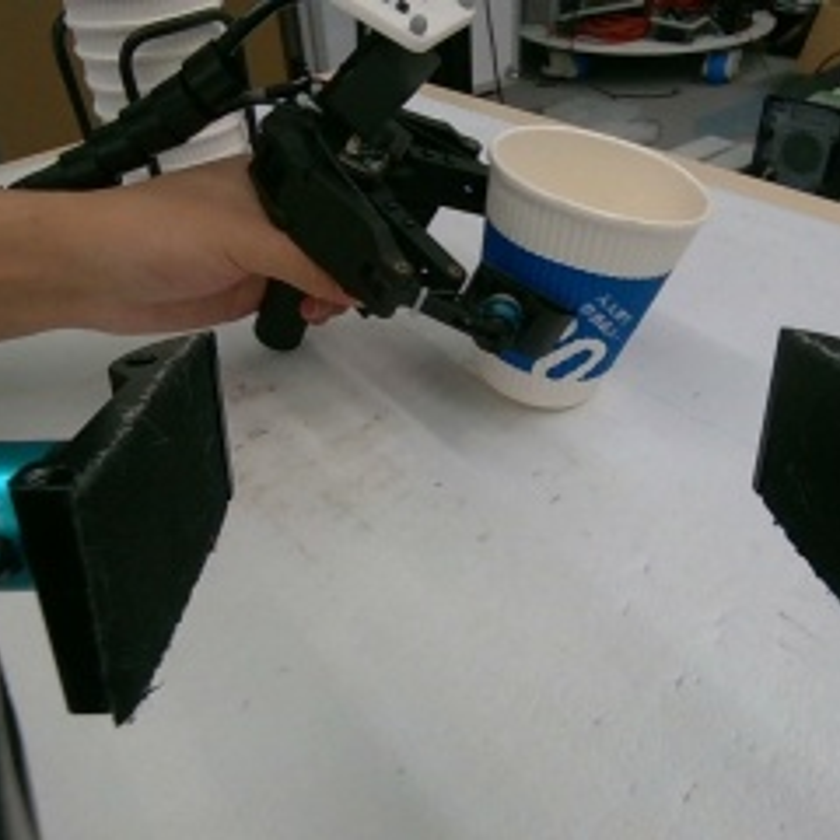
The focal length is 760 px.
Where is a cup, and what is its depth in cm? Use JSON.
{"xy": [600, 236], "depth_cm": 25.7}
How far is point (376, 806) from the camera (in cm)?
19.9
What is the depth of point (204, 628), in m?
0.246
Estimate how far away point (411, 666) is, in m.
0.231
